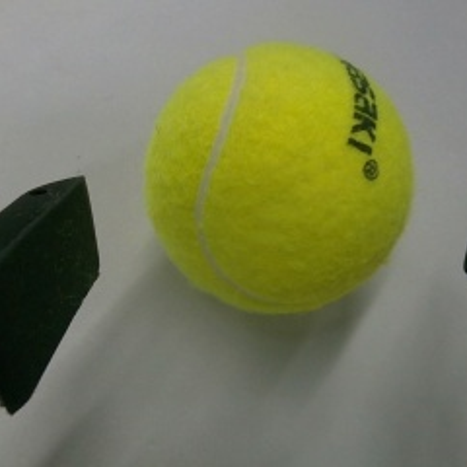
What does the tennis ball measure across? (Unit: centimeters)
The tennis ball: about 5.6 centimetres.

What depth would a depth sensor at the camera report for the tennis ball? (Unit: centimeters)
Depth: 7.6 centimetres.

